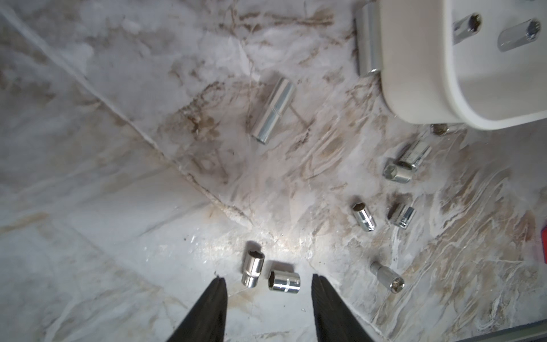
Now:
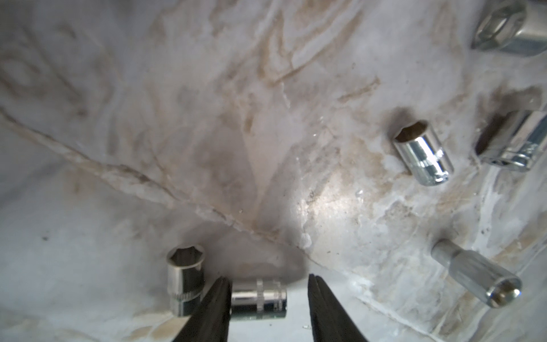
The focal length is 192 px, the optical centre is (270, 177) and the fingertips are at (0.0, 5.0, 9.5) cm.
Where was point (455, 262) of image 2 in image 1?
[379, 272]
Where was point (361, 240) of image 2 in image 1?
[336, 257]
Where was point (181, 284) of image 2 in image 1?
[256, 267]
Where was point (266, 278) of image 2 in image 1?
[290, 271]
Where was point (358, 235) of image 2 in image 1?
[335, 254]
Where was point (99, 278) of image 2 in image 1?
[203, 264]
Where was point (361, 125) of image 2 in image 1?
[339, 200]
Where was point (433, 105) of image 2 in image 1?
[369, 195]
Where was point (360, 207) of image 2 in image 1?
[336, 239]
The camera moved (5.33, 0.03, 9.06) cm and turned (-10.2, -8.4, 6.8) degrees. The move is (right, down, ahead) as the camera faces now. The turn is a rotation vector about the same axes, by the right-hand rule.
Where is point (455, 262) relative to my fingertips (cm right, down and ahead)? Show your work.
Same point in image 1: (379, 272)
Lens distortion: small, but non-square pixels can throw off triangulation
Depth by eye ≈ 9.5 cm
Right of the camera ≈ 9.2 cm
Down from the camera ≈ 3.9 cm
From the fingertips = (right, down, depth) − fingertips = (9.2, 3.9, 9.5) − (0.0, 5.0, 9.5) = (9.2, -1.1, 0.0) cm
Between the fingers? no
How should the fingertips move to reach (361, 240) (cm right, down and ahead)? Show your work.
Same point in image 1: (336, 257)
Lens distortion: small, but non-square pixels can throw off triangulation
Depth by eye ≈ 10.0 cm
Right of the camera ≈ 4.7 cm
Down from the camera ≈ 3.1 cm
From the fingertips = (right, down, depth) − fingertips = (4.7, 3.1, 10.0) − (0.0, 5.0, 9.5) = (4.7, -1.9, 0.5) cm
Between the fingers? maybe
